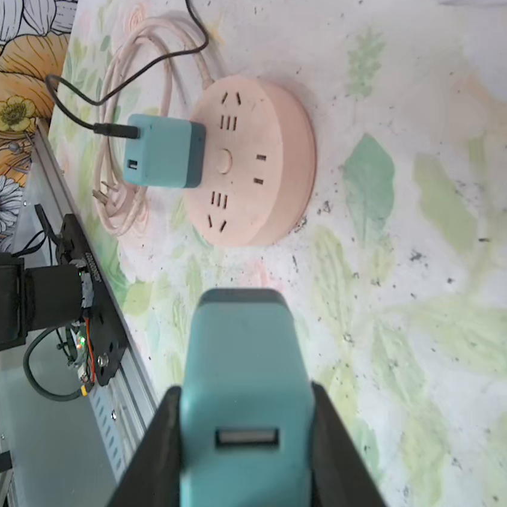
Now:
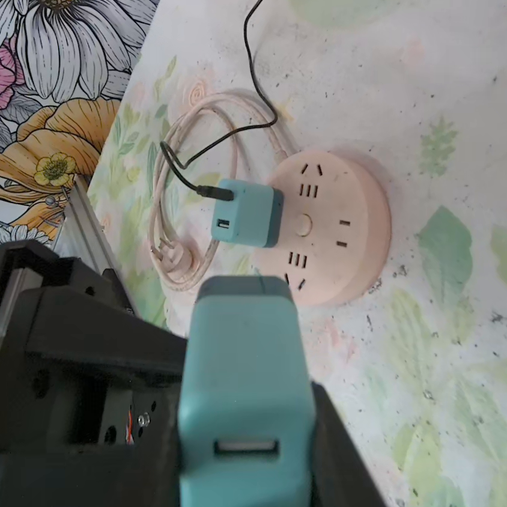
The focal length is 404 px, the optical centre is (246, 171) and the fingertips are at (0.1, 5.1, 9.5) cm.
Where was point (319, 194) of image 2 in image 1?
[238, 127]
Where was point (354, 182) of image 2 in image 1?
[270, 111]
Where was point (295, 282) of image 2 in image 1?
[217, 224]
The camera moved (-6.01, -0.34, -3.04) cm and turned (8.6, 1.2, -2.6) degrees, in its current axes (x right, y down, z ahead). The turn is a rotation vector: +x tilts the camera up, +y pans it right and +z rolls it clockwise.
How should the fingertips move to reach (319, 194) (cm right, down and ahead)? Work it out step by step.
In image 1: (238, 127)
Lens distortion: small
With the camera's turn undone = (238, 127) rotated by (-8.6, -1.2, 2.6) degrees = (230, 187)
Disparity in x = 230 - 319 = -89 px
Pixels from centre = 230 - 246 = -16 px
Depth = (focal length * move right - pixels from centre * move ahead) / disparity = (404 * (-6.01) - (-16) * (-3.04)) / (-89) = (-2428.04 - 48.64) / (-89) = -2476.68 / (-89) = 27.8 cm
Right of the camera = (x - centre x) * depth / focal length = (319 - 246) * 27.8 / 404 = 5.0 cm
Down from the camera = (y - centre y) * depth / focal length = (194 - 171) * 27.8 / 404 = 1.6 cm
From the fingertips = (right, down, depth) - fingertips = (5.0, 1.6, 27.8) - (0.1, 5.1, 9.5) = (4.9, -3.5, 18.3) cm
If I closed now, would that point be between the fingertips? no
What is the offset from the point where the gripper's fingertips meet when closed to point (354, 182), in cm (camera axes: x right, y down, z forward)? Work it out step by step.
In image 1: (270, 111)
Lens distortion: small
With the camera's turn undone = (270, 111) rotated by (-8.6, -1.2, 2.6) degrees = (263, 173)
Disparity in x = 263 - 354 = -91 px
Pixels from centre = 263 - 246 = 17 px
Depth = (focal length * move right - pixels from centre * move ahead) / disparity = (404 * (-6.01) - 17 * (-3.04)) / (-91) = (-2428.04 - (-51.68)) / (-91) = -2376.36 / (-91) = 26.1 cm
Right of the camera = (x - centre x) * depth / focal length = (354 - 246) * 26.1 / 404 = 7.0 cm
Down from the camera = (y - centre y) * depth / focal length = (182 - 171) * 26.1 / 404 = 0.7 cm
From the fingertips = (right, down, depth) - fingertips = (7.0, 0.7, 26.1) - (0.1, 5.1, 9.5) = (6.9, -4.4, 16.6) cm
If I closed now, would that point be between the fingertips? no
